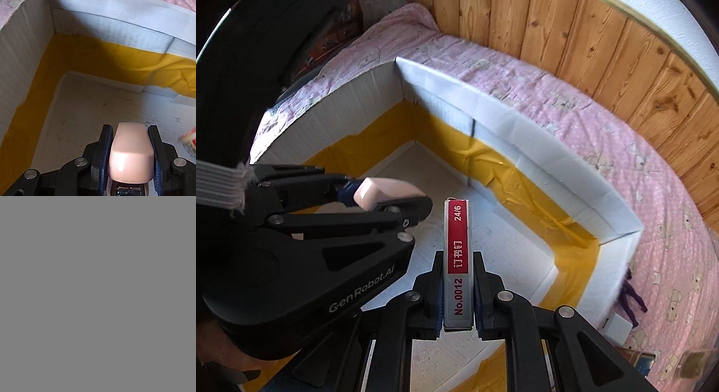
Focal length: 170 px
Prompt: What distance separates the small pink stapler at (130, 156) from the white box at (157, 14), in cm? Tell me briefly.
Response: roughly 8.1 centimeters

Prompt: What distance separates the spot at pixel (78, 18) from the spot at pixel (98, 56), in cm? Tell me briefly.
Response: roughly 4.4 centimeters

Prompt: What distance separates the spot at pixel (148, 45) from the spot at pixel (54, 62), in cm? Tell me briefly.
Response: roughly 8.8 centimeters

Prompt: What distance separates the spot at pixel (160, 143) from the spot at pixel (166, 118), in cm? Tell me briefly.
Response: roughly 9.7 centimeters

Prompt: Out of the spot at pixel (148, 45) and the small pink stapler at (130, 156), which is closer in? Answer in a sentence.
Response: The small pink stapler at (130, 156) is closer to the camera.

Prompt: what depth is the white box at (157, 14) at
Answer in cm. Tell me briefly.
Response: Maybe 8.7 centimeters.

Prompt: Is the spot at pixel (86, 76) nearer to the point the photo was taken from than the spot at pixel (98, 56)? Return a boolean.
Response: false

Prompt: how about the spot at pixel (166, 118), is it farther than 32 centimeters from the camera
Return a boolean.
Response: false

